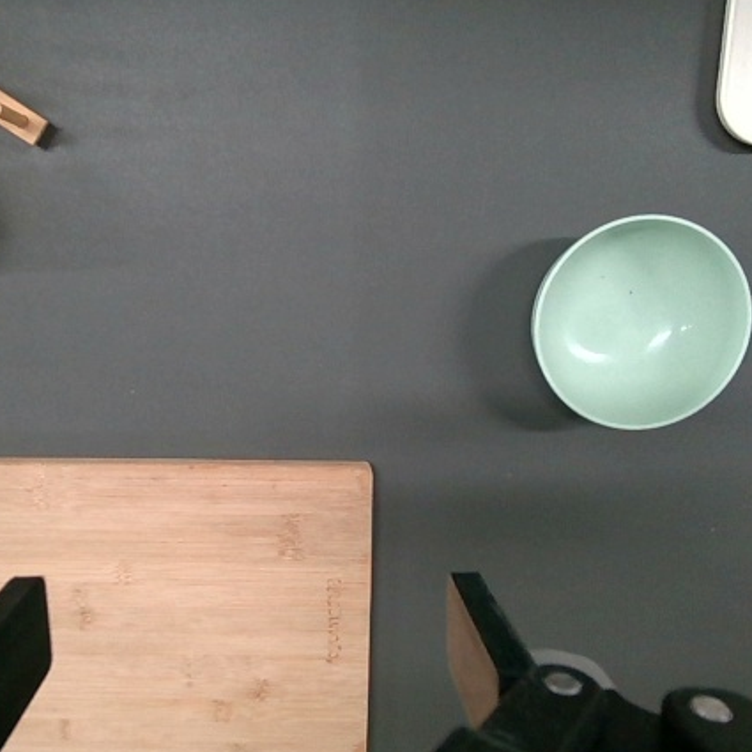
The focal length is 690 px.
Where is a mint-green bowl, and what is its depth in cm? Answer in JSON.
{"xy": [644, 306], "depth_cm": 46.2}
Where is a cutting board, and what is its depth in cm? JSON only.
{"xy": [211, 581], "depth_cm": 50.0}
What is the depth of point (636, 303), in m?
0.46
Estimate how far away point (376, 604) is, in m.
0.51
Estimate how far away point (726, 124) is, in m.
0.45
